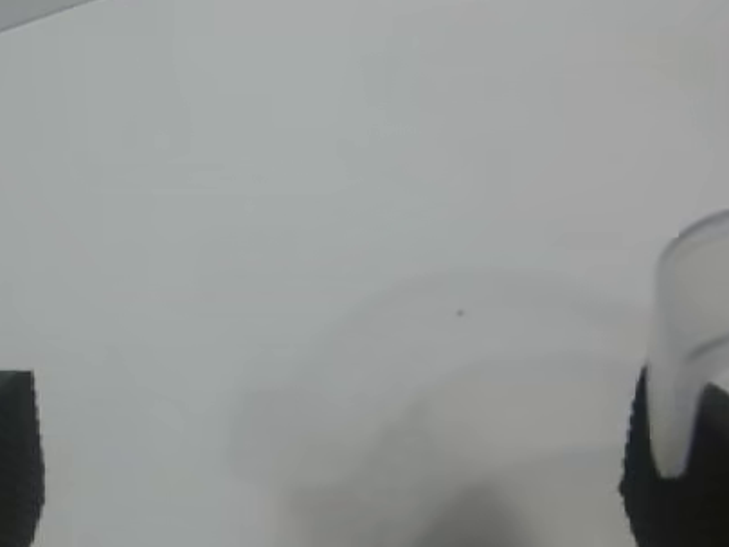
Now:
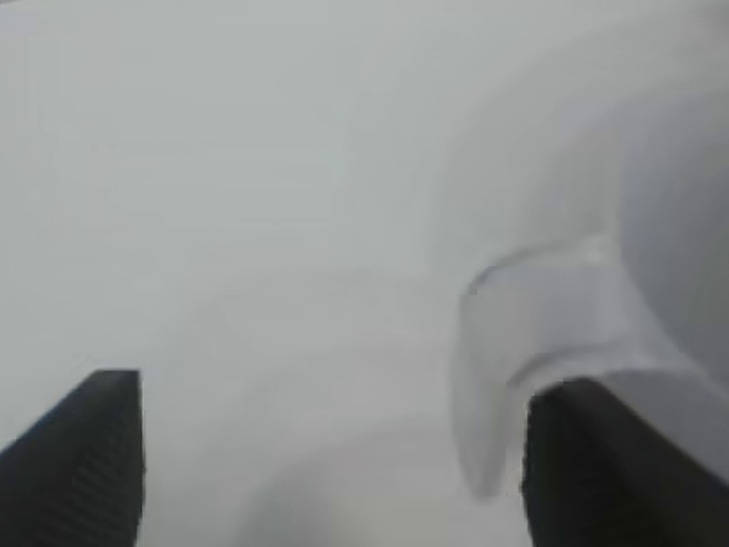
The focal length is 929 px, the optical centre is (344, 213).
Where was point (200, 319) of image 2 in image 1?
[495, 215]
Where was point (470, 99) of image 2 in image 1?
out of view
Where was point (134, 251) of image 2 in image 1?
[411, 158]
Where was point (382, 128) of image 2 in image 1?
[639, 22]
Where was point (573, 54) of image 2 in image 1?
out of view
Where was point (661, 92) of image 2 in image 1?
out of view
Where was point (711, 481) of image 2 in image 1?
on the gripper
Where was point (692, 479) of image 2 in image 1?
on the gripper
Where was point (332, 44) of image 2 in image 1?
out of view
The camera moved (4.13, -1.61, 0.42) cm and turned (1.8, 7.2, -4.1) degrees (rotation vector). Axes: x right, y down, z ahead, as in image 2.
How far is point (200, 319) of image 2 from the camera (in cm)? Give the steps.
Match in image 1: (495, 215)
Lens distortion: small
Without the rotation = (495, 215) rotated by (-1.8, -7.2, 4.1) degrees = (376, 251)
Shift in x = 376 - 200 = 176 px
Pixels from centre = 376 - 344 = 32 px
Depth = (focal length * move right - pixels from centre * move ahead) / shift = (929 * 4.13 - 32 * 0.42) / 176 = (3836.77 - 13.44) / 176 = 3823.33 / 176 = 21.7 cm
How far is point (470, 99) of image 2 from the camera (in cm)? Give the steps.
Match in image 1: out of view, so can't triangulate
Estimated depth ≈ 27.3 cm
